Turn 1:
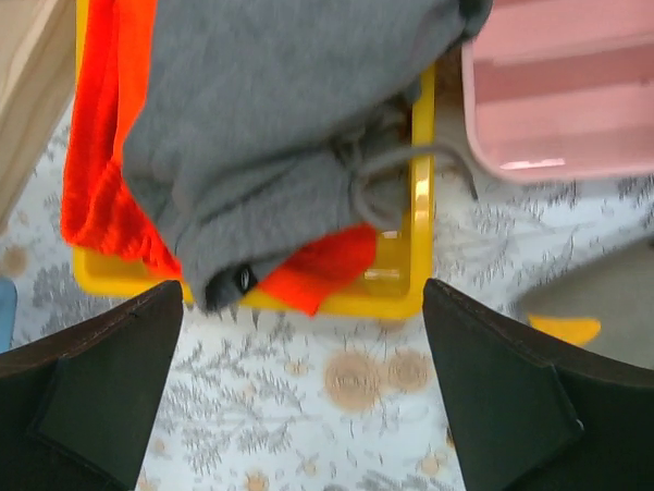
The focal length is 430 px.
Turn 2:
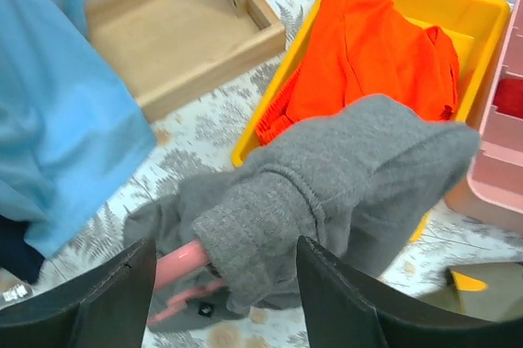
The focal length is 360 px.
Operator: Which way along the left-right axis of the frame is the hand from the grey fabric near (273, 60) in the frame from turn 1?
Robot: right
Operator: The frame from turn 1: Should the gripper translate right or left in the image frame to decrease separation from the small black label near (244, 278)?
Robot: left
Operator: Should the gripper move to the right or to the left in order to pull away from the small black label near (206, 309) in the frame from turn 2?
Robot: right
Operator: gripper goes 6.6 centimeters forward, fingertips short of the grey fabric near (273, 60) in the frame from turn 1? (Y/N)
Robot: Y
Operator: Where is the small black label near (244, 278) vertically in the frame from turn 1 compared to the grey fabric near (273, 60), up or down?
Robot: down
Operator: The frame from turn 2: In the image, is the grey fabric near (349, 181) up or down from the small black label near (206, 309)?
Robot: up
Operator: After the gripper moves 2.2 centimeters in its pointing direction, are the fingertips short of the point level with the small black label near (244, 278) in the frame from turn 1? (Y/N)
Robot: Y
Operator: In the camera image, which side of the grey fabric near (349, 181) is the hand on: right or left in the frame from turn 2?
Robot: left
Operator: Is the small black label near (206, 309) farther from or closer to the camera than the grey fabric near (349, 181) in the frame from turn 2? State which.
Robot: farther
